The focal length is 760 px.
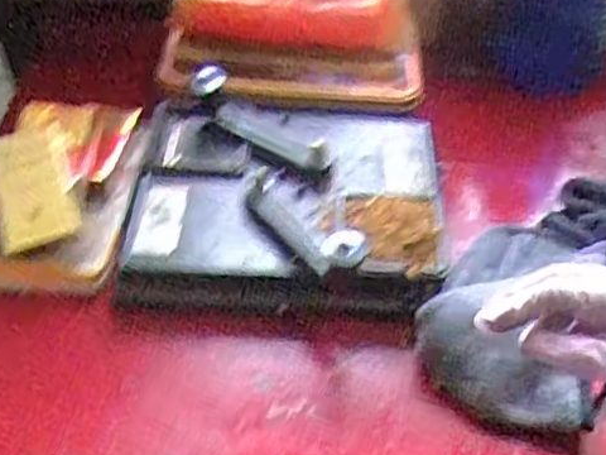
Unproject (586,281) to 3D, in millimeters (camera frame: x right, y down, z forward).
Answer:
(160, 30, 421)

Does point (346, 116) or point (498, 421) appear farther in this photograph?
point (346, 116)

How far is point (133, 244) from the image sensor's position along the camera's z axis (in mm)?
576

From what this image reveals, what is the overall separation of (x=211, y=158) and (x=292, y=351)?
18.8cm

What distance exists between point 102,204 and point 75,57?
0.171 m

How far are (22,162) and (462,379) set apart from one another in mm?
364

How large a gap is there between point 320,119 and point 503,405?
0.970 feet

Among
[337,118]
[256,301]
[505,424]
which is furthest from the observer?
[337,118]

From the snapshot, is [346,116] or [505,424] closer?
[505,424]

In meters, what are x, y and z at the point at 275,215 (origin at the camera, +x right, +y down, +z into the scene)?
(-0.021, -0.009, 0.580)

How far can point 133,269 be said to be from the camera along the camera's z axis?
0.570 meters

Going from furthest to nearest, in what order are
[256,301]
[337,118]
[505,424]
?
[337,118] > [256,301] > [505,424]

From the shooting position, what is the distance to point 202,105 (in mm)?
656

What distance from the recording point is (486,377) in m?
0.513

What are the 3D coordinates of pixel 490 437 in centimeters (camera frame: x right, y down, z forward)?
(12.7, 14.2, 50.6)

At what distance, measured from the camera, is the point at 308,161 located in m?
0.615

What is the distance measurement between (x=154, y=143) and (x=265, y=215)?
0.153 m

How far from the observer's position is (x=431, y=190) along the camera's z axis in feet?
2.019

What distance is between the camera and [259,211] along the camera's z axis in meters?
0.583

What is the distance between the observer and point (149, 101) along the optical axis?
0.684 meters

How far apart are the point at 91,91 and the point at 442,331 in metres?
0.410

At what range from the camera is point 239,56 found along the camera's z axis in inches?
27.16
